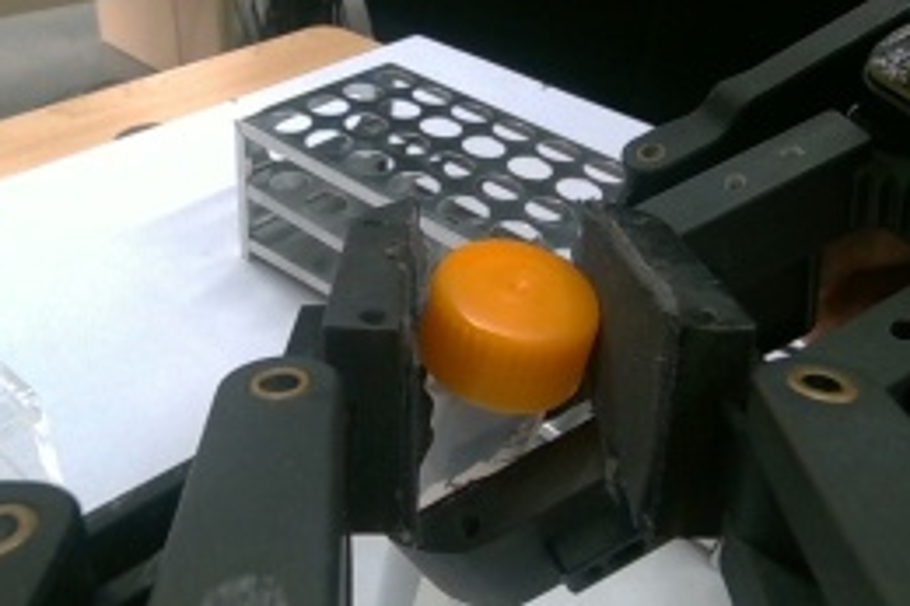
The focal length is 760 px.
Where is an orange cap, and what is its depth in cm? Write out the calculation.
Location: (509, 327)
Opposite edges: (429, 300), (589, 353)
Apparent span = √((589 - 429)² + (353 - 300)²) = 169 px
Physical span ≈ 2.0 cm
Distance from the camera = focal length · physical span / apparent span = 760 · 2.0 / 169 = 9.0 cm
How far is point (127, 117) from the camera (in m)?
0.51
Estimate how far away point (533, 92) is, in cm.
55.7
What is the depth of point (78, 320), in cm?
31.8
